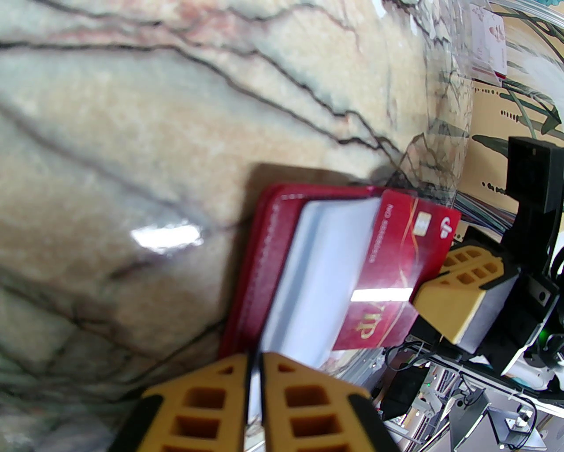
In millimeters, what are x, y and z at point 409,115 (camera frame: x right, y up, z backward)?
(87, 57, -141)

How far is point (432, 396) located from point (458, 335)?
1.315m

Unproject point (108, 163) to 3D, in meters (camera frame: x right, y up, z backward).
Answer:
(-0.025, 0.009, -0.045)

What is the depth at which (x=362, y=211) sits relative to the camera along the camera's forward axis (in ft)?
0.326

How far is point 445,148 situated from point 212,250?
0.298 m

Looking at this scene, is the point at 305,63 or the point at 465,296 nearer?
the point at 305,63

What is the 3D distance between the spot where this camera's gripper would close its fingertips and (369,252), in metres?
0.068

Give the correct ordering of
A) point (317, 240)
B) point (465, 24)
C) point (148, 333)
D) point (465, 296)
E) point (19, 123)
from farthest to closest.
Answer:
point (465, 24) > point (465, 296) > point (317, 240) > point (148, 333) > point (19, 123)

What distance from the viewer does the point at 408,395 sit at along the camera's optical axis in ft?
1.874

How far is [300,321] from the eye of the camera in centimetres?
9.4

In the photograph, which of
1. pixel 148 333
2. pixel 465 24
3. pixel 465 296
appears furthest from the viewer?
pixel 465 24

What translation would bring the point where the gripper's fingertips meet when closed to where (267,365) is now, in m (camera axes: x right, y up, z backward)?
(0.009, 0.003, 0.014)

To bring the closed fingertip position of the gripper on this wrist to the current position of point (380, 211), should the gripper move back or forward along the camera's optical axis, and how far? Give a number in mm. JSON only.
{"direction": "forward", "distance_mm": 21}

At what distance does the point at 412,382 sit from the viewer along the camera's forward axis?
0.586 metres

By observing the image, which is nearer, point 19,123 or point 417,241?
point 19,123

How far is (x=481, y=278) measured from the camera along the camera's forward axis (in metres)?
0.124

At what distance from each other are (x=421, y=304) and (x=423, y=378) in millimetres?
670

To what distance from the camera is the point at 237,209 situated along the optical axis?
0.071 metres

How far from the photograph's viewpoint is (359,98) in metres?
0.096

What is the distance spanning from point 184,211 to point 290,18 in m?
0.054

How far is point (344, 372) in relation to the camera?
0.238 m

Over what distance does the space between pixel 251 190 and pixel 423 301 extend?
0.387 ft

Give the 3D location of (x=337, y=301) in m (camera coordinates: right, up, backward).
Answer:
(0.034, -0.035, -0.114)

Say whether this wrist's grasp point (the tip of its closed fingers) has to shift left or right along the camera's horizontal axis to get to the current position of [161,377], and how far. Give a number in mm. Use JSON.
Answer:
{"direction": "left", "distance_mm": 21}

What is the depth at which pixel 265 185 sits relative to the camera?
2.96 inches

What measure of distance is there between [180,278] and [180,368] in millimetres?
31
